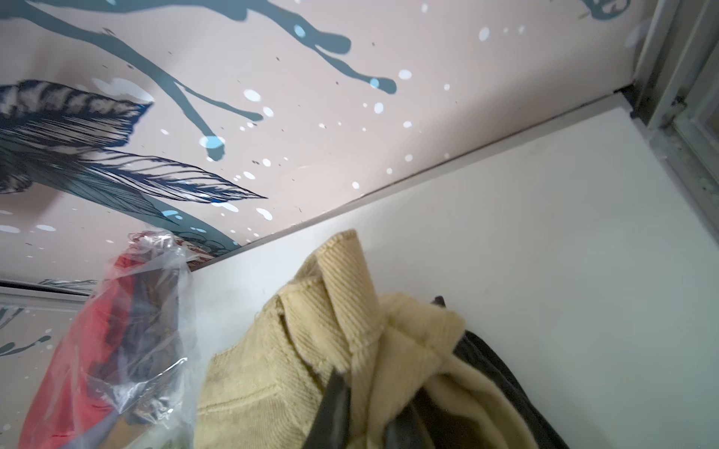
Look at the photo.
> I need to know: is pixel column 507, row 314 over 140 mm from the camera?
Yes
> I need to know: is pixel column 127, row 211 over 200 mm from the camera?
Yes
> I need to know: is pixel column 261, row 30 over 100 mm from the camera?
Yes
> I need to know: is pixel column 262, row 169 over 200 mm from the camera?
Yes
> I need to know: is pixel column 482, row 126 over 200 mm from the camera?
Yes
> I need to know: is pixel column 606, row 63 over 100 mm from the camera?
Yes
